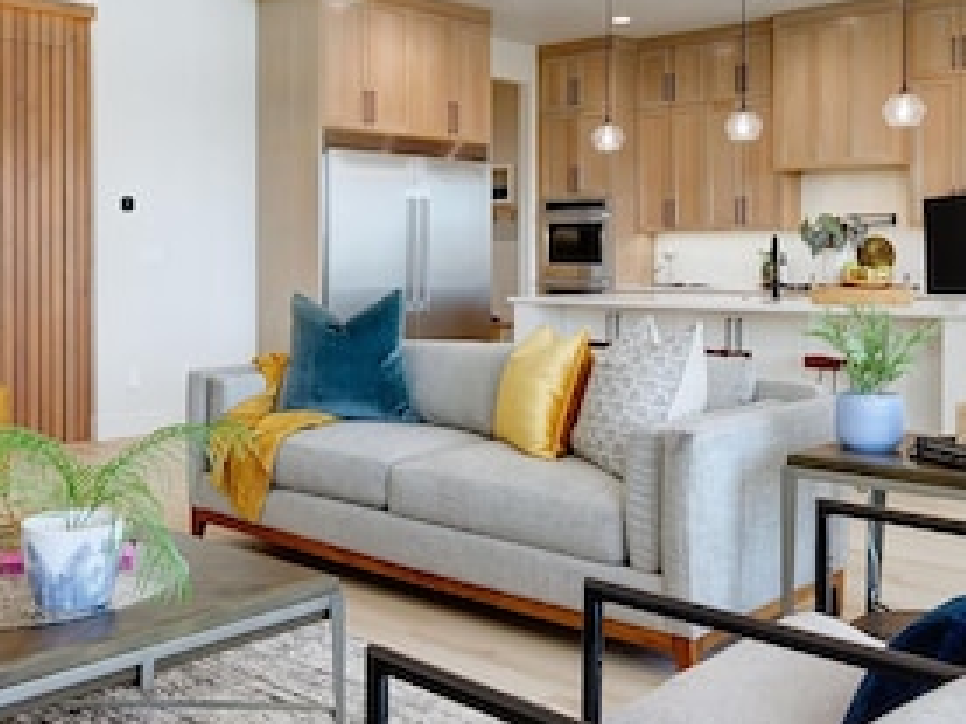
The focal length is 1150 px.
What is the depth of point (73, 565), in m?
2.17
